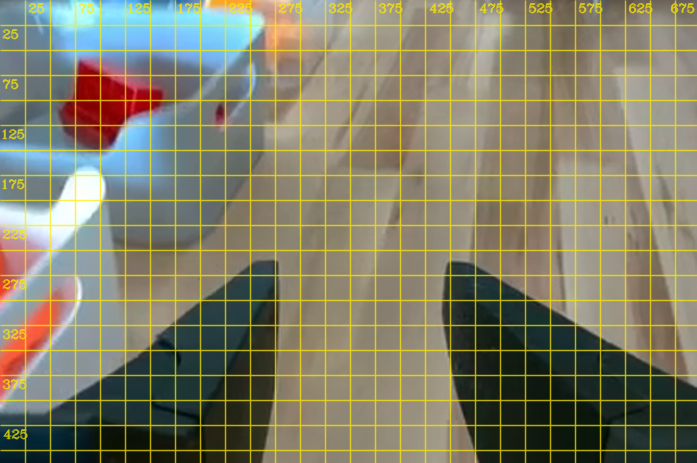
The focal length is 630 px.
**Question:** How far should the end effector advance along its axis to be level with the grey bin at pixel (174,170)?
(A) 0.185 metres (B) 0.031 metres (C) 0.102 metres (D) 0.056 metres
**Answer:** A

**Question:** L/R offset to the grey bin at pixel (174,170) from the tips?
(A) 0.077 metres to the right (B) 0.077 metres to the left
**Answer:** B

